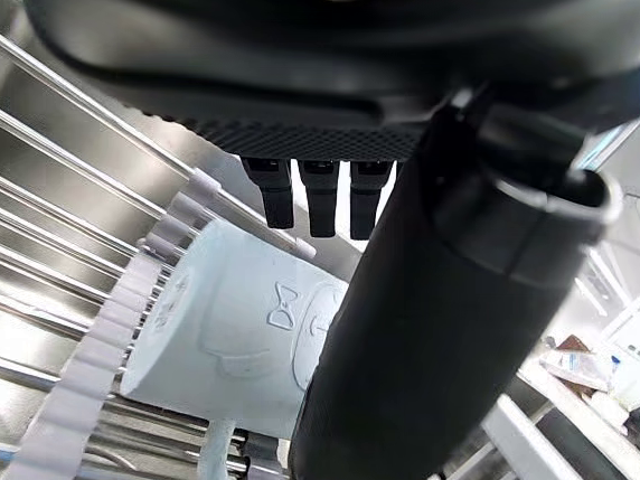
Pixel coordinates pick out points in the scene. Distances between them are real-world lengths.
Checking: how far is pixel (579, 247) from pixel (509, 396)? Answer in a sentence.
I get 503 mm.
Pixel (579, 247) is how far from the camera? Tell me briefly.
About 44 mm.
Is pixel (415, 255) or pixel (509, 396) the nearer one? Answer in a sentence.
Pixel (415, 255) is nearer the lens.
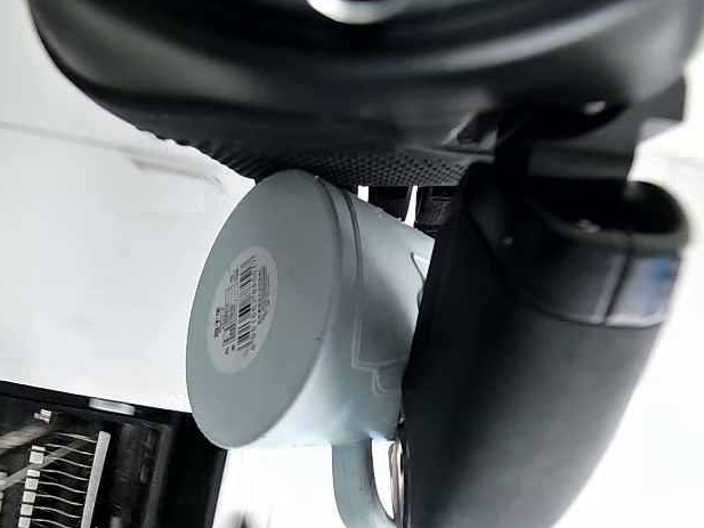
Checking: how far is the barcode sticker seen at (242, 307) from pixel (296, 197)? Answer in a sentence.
I get 30 mm.
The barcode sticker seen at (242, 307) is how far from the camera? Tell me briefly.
About 85 mm.
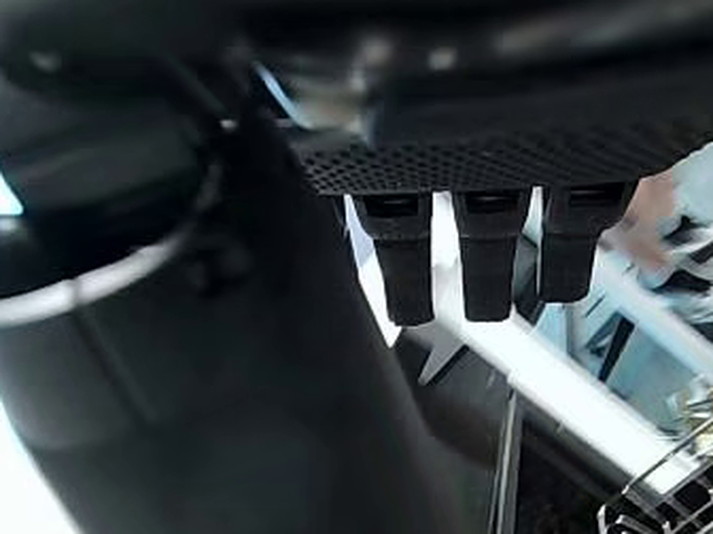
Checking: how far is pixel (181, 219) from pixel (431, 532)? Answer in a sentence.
I get 40 mm.
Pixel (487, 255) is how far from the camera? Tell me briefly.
About 146 mm.
